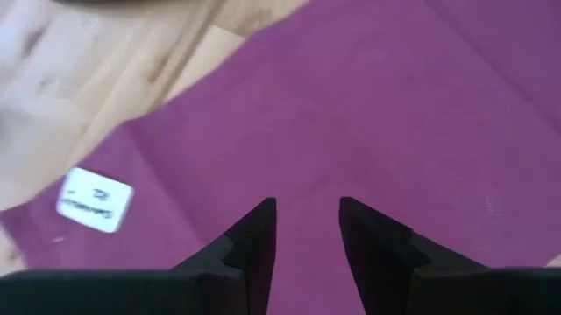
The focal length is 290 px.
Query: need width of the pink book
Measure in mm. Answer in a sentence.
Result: I can't find the pink book in this picture.
